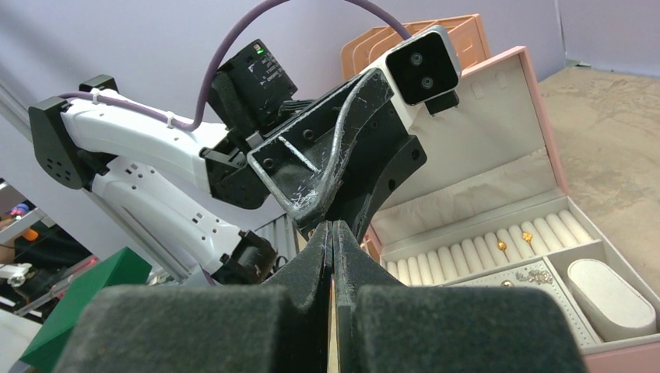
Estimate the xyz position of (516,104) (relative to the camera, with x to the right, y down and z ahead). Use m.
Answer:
(0.190, -0.092, 0.353)

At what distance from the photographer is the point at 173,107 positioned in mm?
671

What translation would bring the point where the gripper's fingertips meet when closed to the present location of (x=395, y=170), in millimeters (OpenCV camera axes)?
(39, -29, 65)

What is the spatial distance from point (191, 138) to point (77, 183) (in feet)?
0.645

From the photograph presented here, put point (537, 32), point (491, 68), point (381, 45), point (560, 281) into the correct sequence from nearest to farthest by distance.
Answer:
point (560, 281) < point (491, 68) < point (381, 45) < point (537, 32)

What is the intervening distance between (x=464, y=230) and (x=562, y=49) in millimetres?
635

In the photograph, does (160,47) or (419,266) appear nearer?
(419,266)

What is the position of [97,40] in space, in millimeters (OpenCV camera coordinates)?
(-427, -273, 598)

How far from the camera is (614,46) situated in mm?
643

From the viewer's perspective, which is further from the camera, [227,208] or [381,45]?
[227,208]

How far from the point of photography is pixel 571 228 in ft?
1.142

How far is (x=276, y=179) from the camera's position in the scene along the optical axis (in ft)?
0.609

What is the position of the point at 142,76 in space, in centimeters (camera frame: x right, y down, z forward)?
(-36.8, -22.0, 63.6)

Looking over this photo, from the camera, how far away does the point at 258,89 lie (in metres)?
0.266

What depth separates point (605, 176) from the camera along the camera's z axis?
464 millimetres

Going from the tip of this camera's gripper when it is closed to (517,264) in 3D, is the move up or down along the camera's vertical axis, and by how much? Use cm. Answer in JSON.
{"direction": "down", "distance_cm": 5.8}

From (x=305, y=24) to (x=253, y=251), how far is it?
17.37 inches

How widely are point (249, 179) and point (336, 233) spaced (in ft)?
0.694

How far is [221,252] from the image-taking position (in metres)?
0.466

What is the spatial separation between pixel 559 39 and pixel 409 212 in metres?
0.646

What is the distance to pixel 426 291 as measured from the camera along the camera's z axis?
0.110ft

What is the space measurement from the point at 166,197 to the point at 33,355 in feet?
1.796

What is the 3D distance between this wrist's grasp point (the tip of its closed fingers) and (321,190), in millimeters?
17

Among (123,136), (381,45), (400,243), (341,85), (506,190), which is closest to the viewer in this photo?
(341,85)

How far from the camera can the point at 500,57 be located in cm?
32.5

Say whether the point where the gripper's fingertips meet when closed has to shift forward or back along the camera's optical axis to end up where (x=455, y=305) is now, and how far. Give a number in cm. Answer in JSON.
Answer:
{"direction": "back", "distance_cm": 11.7}
